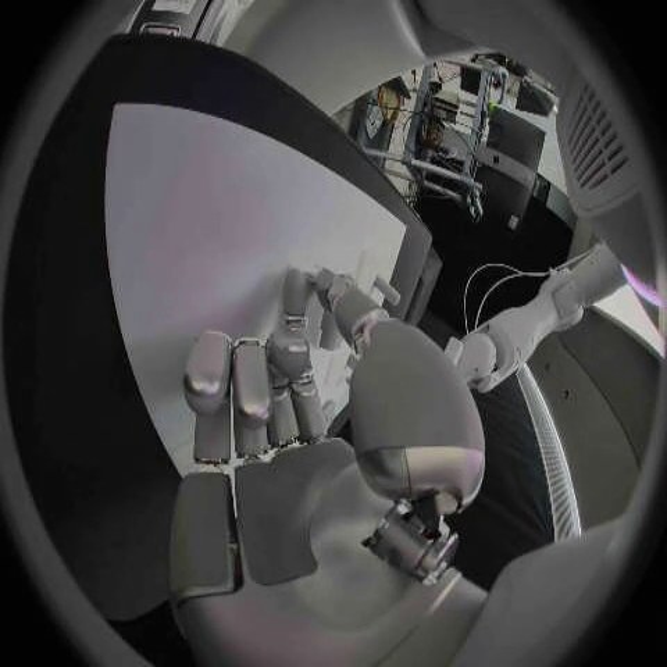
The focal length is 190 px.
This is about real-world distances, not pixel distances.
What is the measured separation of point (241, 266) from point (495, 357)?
445 millimetres

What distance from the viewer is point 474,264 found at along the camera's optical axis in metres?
2.076

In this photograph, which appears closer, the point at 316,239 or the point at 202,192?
the point at 202,192

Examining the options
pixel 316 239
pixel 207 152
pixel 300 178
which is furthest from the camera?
pixel 316 239

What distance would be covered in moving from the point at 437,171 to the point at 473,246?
190.7 centimetres

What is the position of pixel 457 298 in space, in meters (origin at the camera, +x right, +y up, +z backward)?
(1.968, 0.423, -2.430)

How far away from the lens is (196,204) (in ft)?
0.230

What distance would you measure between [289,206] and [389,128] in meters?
1.568

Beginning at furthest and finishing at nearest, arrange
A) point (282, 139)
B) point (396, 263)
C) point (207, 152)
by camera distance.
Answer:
point (396, 263) → point (282, 139) → point (207, 152)

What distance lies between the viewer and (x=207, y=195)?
0.072m

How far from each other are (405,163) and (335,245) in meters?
1.102

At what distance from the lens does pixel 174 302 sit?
0.080m

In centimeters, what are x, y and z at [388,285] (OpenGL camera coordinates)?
(8.6, 5.4, -25.7)

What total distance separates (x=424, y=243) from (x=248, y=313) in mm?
554

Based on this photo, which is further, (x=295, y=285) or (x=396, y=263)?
(x=396, y=263)

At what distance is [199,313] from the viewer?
0.095 meters

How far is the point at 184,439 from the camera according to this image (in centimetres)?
11.1

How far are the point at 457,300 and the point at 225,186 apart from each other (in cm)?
313.0

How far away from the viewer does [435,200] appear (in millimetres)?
2140

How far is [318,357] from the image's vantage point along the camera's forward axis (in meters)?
0.231

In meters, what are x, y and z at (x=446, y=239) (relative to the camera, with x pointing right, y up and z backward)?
(1.710, 1.079, -2.263)

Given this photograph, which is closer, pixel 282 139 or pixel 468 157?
pixel 282 139

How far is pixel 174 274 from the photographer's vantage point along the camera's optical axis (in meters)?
0.075
